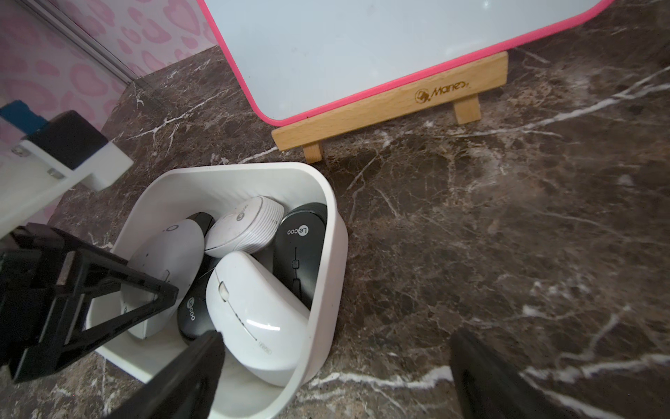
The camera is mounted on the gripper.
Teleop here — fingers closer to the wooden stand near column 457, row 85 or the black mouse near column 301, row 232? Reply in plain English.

That would be the black mouse.

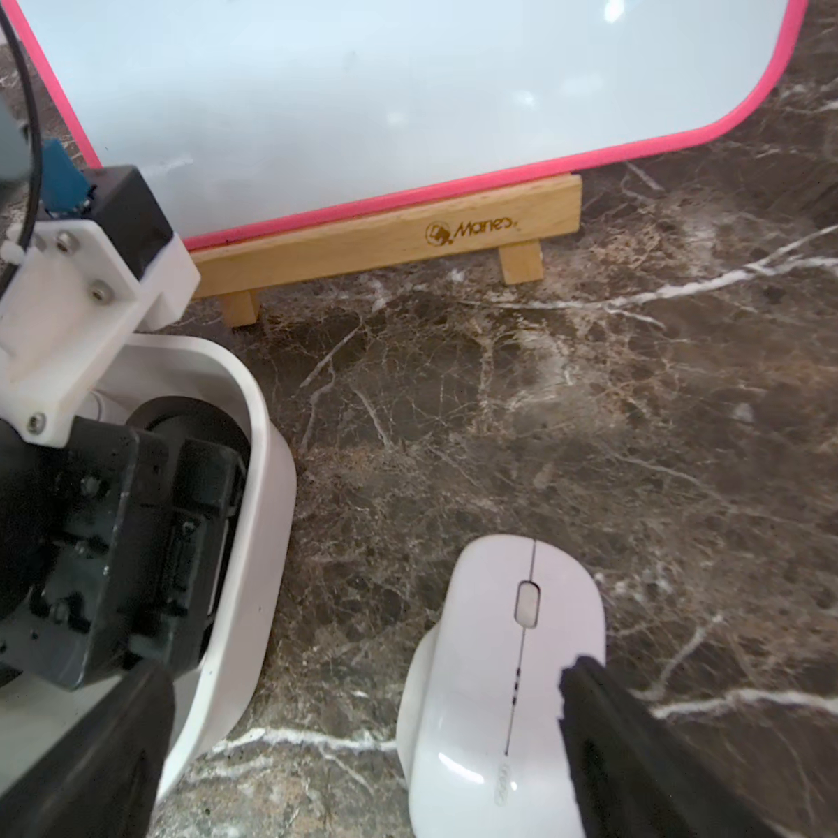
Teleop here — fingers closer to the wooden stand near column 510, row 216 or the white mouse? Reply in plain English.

That would be the white mouse.

